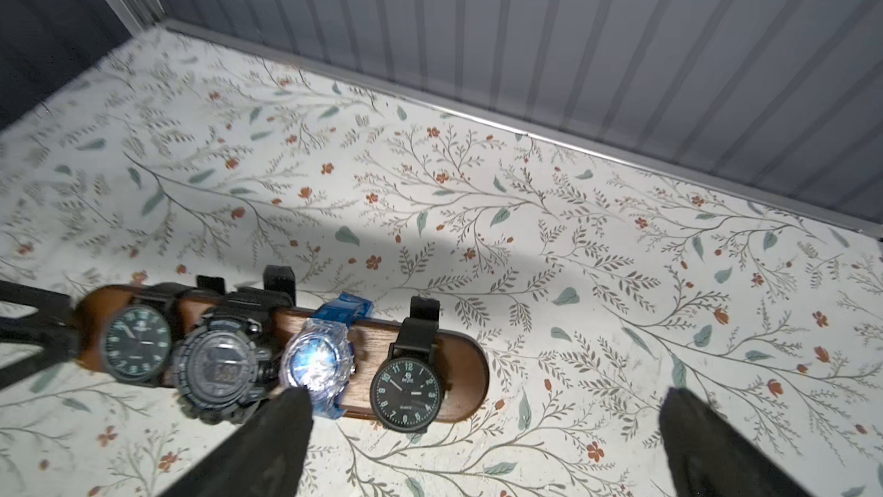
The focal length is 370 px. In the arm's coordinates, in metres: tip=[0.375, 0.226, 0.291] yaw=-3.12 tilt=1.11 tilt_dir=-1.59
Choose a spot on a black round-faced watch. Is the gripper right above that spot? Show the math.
Black round-faced watch: pixel (407, 392)
Where the gripper would land: (465, 470)
Error right in the image ≈ -0.036 m
Error up in the image ≈ 0.026 m
Image right, in the arm's axes = (cos(yaw), sin(yaw)) = (cos(-3.12), sin(-3.12)) = (-1.000, -0.022)
Image up, in the arm's axes = (-sin(yaw), cos(yaw)) = (0.022, -1.000)
Move = error right · image right + error up · image up = -0.036 · (-1.000, -0.022) + 0.026 · (0.022, -1.000) = (0.037, -0.025) m
Target = tip + move = (0.375, 0.226) + (0.037, -0.025) = (0.412, 0.201) m
Distance to move = √(0.037² + (-0.025)²) = 0.045 m
Lined up (within 0.02 m)? 0.045 ≥ 0.02, so no
